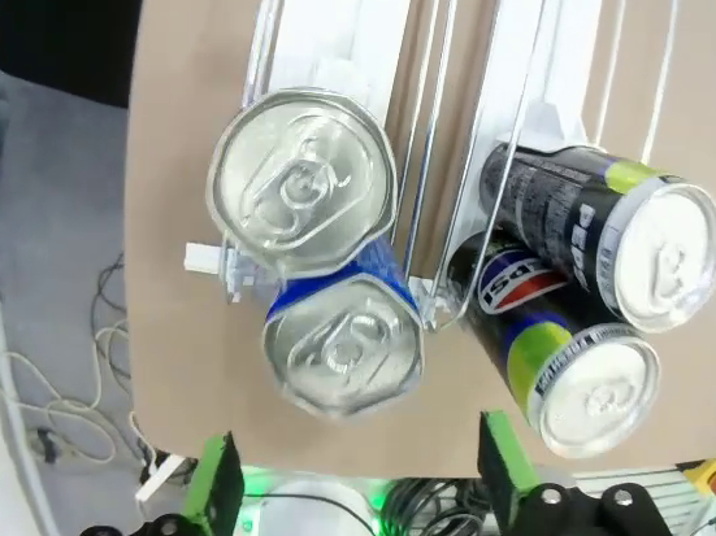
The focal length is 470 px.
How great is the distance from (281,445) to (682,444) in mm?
398

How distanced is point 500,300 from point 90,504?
185.4cm

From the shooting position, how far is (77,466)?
137.2 centimetres

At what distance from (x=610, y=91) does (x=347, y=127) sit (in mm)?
230

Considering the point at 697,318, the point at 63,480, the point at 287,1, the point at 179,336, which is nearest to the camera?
the point at 287,1

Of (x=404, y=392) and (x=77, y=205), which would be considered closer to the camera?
(x=404, y=392)

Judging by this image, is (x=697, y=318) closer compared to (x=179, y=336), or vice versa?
(x=179, y=336)

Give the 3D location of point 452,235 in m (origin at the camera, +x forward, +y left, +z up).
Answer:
(0.275, -0.056, 0.019)

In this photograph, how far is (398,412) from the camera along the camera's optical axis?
326 millimetres

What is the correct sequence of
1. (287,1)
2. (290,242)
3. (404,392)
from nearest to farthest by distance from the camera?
(290,242) < (404,392) < (287,1)

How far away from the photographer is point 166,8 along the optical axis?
0.733 ft

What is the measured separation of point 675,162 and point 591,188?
196mm

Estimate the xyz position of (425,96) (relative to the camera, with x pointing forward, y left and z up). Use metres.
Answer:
(0.252, -0.038, 0.096)

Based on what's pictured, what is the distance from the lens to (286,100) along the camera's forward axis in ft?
0.383

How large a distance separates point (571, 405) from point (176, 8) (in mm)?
274

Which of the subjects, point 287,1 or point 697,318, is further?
point 697,318

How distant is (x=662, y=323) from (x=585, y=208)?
0.051m

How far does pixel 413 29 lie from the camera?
23.9cm

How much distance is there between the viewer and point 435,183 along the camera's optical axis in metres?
0.268

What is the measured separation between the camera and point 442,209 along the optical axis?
27.3 centimetres

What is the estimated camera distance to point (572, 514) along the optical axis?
0.288 ft

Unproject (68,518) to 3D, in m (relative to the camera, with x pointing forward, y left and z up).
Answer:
(1.453, 1.160, -1.001)

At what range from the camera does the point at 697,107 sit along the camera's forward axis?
0.266 metres
